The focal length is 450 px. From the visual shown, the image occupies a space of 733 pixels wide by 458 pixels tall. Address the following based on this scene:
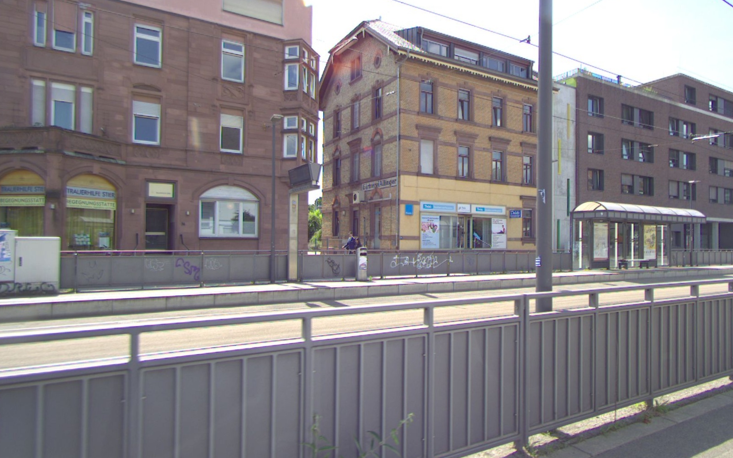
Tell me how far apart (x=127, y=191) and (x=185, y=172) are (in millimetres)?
2540

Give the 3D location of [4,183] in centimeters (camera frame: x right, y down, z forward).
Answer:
(-1414, -172, 1836)

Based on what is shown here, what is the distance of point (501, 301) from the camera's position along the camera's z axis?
33.5ft

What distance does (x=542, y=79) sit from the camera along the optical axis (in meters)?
3.02

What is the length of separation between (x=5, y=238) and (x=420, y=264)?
451 inches

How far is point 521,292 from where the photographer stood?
480 inches

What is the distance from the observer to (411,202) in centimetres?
2759

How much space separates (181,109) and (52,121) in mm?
5206

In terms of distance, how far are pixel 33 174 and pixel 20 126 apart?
5.85 feet

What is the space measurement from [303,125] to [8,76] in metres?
12.1

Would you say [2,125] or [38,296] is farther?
[2,125]

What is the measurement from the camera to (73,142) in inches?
722

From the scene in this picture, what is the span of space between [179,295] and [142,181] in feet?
41.6

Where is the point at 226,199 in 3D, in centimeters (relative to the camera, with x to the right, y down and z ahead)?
(-849, -172, 2784)

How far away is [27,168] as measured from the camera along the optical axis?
1819cm

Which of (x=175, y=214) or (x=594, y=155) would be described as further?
(x=594, y=155)

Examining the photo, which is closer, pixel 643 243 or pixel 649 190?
pixel 643 243

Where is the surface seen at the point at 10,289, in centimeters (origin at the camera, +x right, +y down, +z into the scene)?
(-670, 110, 885)

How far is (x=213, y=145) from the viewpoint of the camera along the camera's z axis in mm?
22034

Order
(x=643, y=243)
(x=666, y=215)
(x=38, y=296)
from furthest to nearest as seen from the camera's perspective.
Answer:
(x=643, y=243)
(x=666, y=215)
(x=38, y=296)

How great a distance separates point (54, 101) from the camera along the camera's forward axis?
19.6 metres

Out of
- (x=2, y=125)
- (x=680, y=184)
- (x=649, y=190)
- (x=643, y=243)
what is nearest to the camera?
(x=2, y=125)

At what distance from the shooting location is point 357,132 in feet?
104
